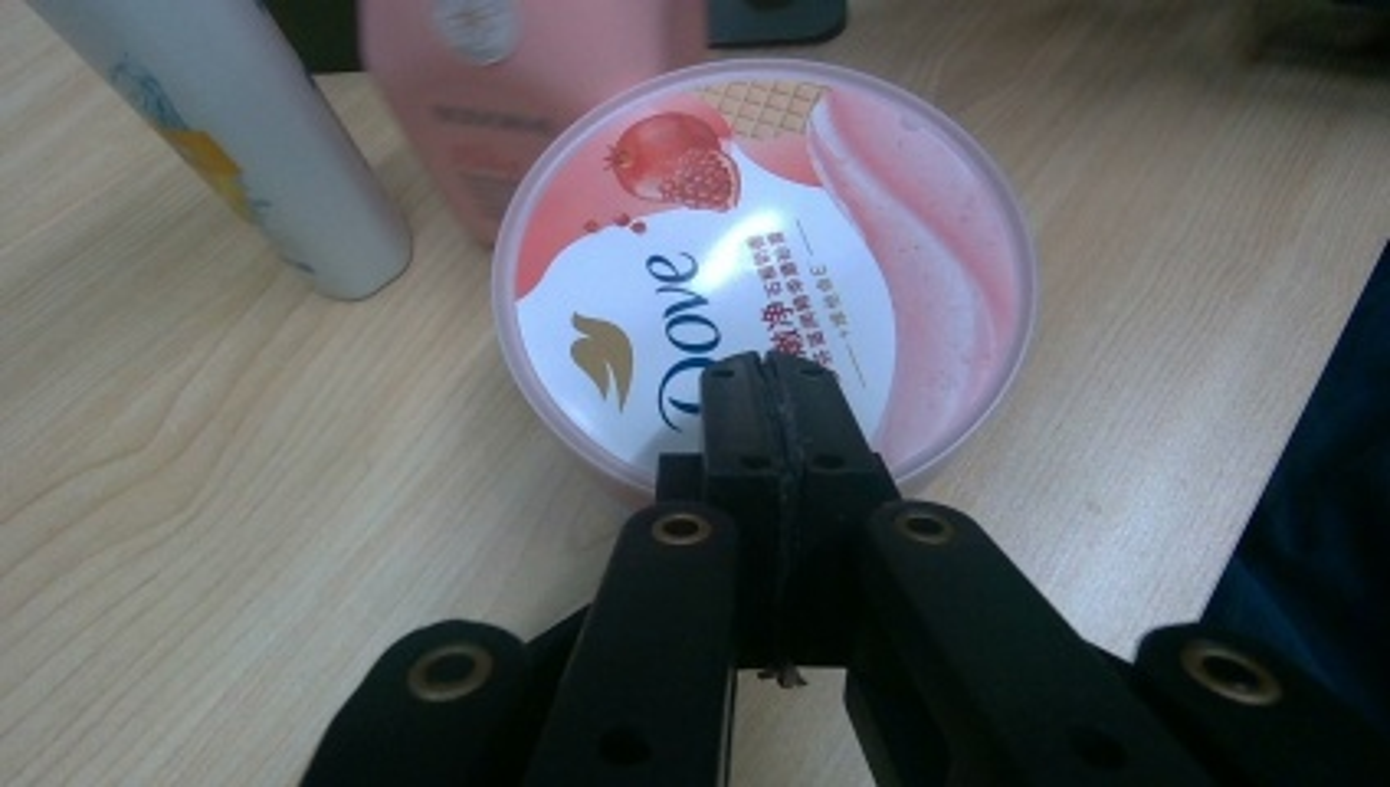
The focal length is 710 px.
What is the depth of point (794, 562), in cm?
8.0
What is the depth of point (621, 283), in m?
0.127
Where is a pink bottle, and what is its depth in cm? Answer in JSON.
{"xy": [493, 70], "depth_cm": 15.1}
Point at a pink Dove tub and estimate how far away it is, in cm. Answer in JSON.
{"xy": [765, 208], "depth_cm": 13.2}
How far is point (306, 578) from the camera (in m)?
0.180
